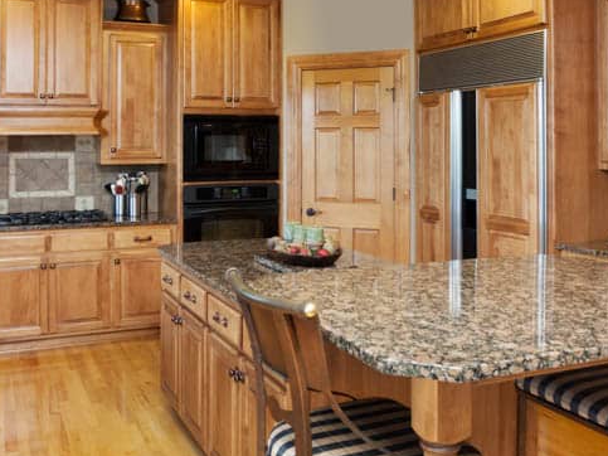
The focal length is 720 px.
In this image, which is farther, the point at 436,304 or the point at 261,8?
the point at 261,8

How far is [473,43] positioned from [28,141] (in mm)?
3178

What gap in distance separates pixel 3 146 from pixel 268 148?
1.92m

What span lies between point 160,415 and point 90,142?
8.17ft

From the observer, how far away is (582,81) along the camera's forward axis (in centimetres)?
383

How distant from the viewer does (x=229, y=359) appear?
252 cm

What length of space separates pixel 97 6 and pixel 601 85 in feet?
10.7

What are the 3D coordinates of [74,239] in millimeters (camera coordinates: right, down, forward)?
(-1541, 80, 4733)

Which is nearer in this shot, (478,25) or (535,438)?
(535,438)

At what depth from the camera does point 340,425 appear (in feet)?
5.53

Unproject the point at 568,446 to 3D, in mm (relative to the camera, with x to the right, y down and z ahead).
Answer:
(1166, 964, 3276)

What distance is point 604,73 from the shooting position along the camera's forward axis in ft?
12.4

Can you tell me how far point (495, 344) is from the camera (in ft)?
4.56

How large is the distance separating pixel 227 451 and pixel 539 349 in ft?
5.18

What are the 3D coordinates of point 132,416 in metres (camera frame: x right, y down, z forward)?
(-0.86, 0.94, 3.57)

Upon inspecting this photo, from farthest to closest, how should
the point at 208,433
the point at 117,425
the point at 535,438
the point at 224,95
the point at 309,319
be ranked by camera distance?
1. the point at 224,95
2. the point at 117,425
3. the point at 208,433
4. the point at 535,438
5. the point at 309,319

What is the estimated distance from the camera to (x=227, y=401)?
102 inches

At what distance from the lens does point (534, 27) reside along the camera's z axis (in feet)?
12.5

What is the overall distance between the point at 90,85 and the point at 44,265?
1.28 m

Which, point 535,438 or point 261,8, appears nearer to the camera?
point 535,438

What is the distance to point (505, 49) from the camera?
4.02m

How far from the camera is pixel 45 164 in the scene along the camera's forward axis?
17.0ft

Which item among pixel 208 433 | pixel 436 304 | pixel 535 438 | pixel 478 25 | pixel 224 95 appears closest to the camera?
pixel 436 304
